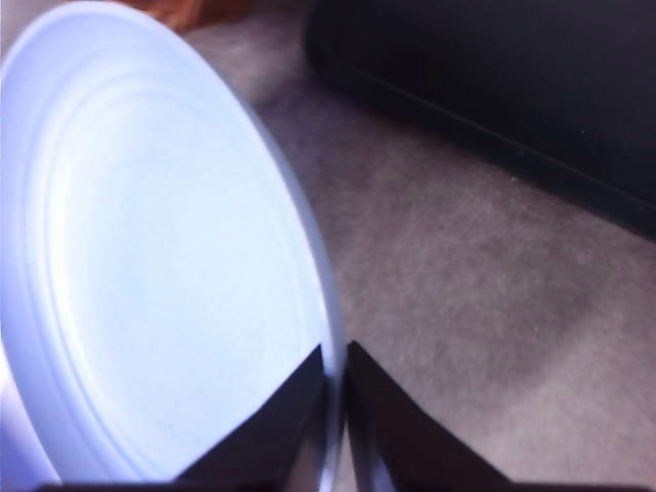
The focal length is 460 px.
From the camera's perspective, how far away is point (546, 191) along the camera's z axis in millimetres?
191

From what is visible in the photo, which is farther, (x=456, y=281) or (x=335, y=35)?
(x=335, y=35)

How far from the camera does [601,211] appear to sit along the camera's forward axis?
0.584 ft

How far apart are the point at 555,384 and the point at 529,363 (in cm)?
1.2

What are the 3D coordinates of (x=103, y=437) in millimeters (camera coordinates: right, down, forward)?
(-102, 84, 202)

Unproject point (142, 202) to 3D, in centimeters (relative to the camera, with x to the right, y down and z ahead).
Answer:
(-7.2, -1.6, 17.4)

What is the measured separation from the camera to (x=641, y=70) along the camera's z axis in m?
0.174

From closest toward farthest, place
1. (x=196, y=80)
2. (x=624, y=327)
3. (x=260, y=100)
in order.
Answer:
(x=196, y=80), (x=624, y=327), (x=260, y=100)

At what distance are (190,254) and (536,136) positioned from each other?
145 mm

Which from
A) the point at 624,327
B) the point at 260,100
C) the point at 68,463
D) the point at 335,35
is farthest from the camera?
the point at 260,100

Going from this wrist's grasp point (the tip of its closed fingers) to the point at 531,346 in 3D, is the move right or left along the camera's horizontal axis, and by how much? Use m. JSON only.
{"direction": "right", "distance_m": 0.080}

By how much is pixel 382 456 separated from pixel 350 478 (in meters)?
0.168

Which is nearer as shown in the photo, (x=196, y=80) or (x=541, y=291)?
(x=196, y=80)

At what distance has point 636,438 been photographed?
0.570 feet

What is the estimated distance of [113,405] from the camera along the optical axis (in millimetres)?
201

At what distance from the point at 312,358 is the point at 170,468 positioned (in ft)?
0.356

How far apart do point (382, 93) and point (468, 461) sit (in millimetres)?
186

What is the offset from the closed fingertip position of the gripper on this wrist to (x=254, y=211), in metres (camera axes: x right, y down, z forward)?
(-0.026, -0.040, 0.019)

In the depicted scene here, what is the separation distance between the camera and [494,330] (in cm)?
19.9

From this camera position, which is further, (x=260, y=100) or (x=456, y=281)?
(x=260, y=100)

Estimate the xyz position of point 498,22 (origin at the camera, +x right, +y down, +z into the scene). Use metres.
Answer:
(0.070, -0.095, 0.199)

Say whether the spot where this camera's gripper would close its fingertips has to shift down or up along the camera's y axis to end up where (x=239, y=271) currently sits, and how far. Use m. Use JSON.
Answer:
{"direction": "up", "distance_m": 0.021}

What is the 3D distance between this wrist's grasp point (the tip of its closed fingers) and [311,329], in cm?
1.5

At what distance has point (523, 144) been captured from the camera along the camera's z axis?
19.3cm

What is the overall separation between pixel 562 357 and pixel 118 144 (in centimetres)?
19.2

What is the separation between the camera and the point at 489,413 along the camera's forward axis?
0.653 feet

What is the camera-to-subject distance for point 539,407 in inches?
7.47
